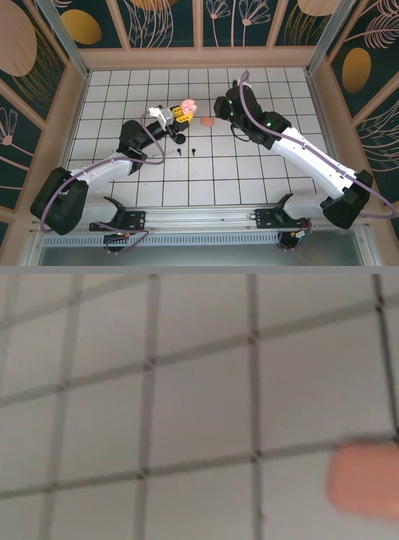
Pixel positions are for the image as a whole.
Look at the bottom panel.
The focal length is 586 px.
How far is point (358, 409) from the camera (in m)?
0.398
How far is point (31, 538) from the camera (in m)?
0.508
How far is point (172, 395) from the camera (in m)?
0.488
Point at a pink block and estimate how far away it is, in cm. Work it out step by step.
Location: (377, 480)
Endpoints: (373, 517), (383, 442)
Apparent span = √((383 − 373)² + (517 − 442)²) = 76 px
Actual span ≈ 4.7 cm
Depth = focal length × actual span / apparent span = 586 × 4.7 / 76 = 36.2 cm
